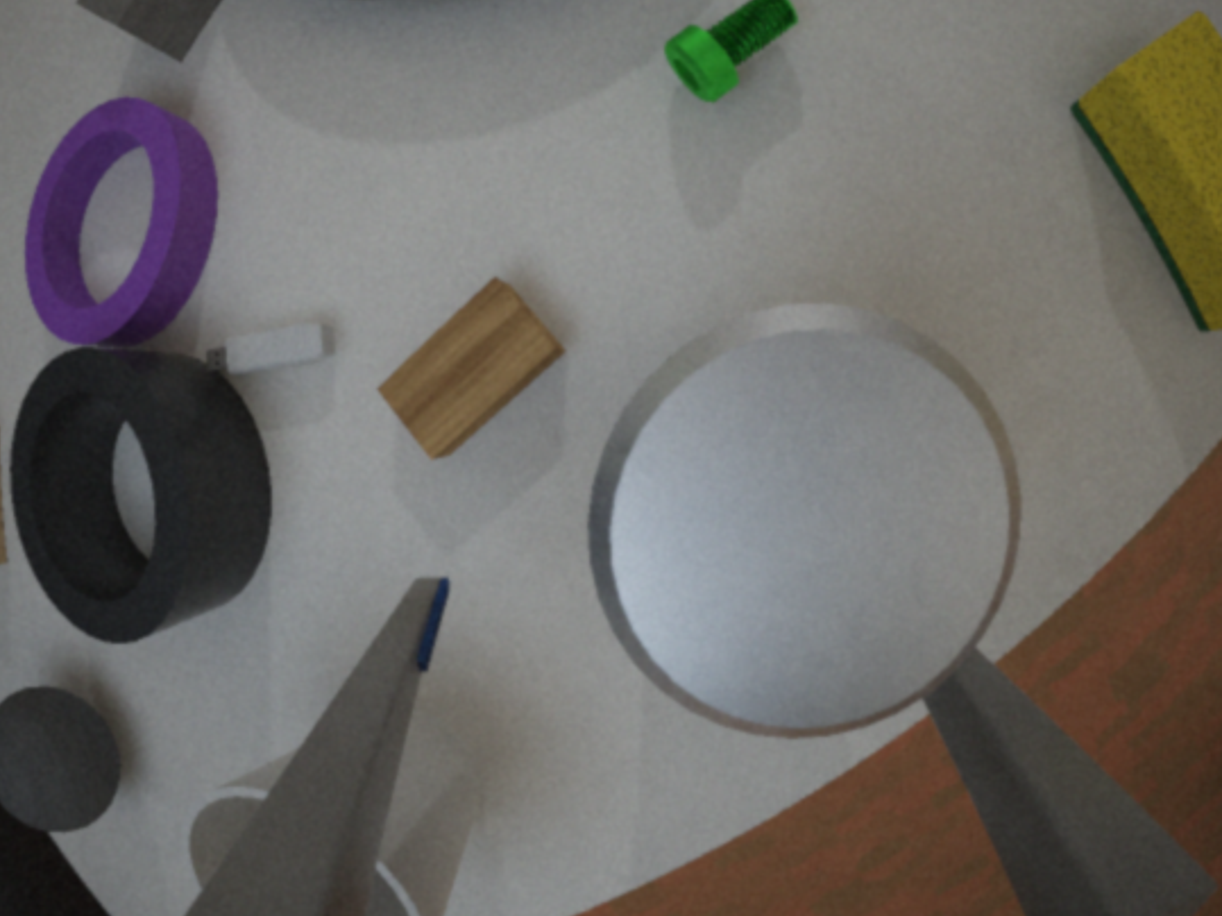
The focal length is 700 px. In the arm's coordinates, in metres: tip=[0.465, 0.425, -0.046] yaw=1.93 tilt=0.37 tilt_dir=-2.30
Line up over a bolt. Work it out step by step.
Bolt: at (728, 44)
Spot straight below the gripper: (667, 547)
Gap right in the image ≈ 0.024 m
Gap up in the image ≈ 0.157 m
Image right, in the arm's axes = (cos(yaw), sin(yaw)) = (cos(1.93), sin(1.93)) = (-0.352, 0.936)
Image up, in the arm's axes = (-sin(yaw), cos(yaw)) = (-0.936, -0.352)
Move = gap right × image right + gap up × image up = 0.024 × (-0.352, 0.936) + 0.157 × (-0.936, -0.352) = (-0.155, -0.033) m
Goal = tip + move = (0.465, 0.425) + (-0.155, -0.033) = (0.310, 0.392) m
Distance to move = √((-0.155)² + (-0.033)²) = 0.158 m
Lined up to begin with (within 0.02 m)? 0.158 ≥ 0.02, so no
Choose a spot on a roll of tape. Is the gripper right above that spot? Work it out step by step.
Roll of tape: at (189, 477)
Spot straight below the gripper: (667, 547)
Gap right in the image ≈ -0.146 m
Gap up in the image ≈ 0.024 m
Image right, in the arm's axes = (cos(yaw), sin(yaw)) = (cos(1.93), sin(1.93)) = (-0.352, 0.936)
Image up, in the arm's axes = (-sin(yaw), cos(yaw)) = (-0.936, -0.352)
Move = gap right × image right + gap up × image up = -0.146 × (-0.352, 0.936) + 0.024 × (-0.936, -0.352) = (0.029, -0.145) m
Goal = tip + move = (0.465, 0.425) + (0.029, -0.145) = (0.494, 0.280) m
Distance to move = √(0.029² + (-0.145)²) = 0.148 m
Lined up (within 0.02 m)? 0.148 ≥ 0.02, so no
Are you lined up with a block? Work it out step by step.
Block: at (470, 368)
Spot straight below the gripper: (667, 547)
Gap right in the image ≈ -0.058 m
Gap up in the image ≈ 0.057 m
Image right, in the arm's axes = (cos(yaw), sin(yaw)) = (cos(1.93), sin(1.93)) = (-0.352, 0.936)
Image up, in the arm's axes = (-sin(yaw), cos(yaw)) = (-0.936, -0.352)
Move = gap right × image right + gap up × image up = -0.058 × (-0.352, 0.936) + 0.057 × (-0.936, -0.352) = (-0.033, -0.074) m
Goal = tip + move = (0.465, 0.425) + (-0.033, -0.074) = (0.432, 0.351) m
Distance to move = √((-0.033)² + (-0.074)²) = 0.081 m
Lined up (within 0.02 m)? 0.081 ≥ 0.02, so no
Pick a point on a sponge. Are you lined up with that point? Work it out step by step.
Sponge: at (1204, 173)
Spot straight below the gripper: (667, 547)
Gap right in the image ≈ 0.178 m
Gap up in the image ≈ 0.116 m
Image right, in the arm's axes = (cos(yaw), sin(yaw)) = (cos(1.93), sin(1.93)) = (-0.352, 0.936)
Image up, in the arm's axes = (-sin(yaw), cos(yaw)) = (-0.936, -0.352)
Move = gap right × image right + gap up × image up = 0.178 × (-0.352, 0.936) + 0.116 × (-0.936, -0.352) = (-0.171, 0.126) m
Goal = tip + move = (0.465, 0.425) + (-0.171, 0.126) = (0.294, 0.551) m
Distance to move = √((-0.171)² + 0.126²) = 0.212 m
Lined up (within 0.02 m)? 0.212 ≥ 0.02, so no
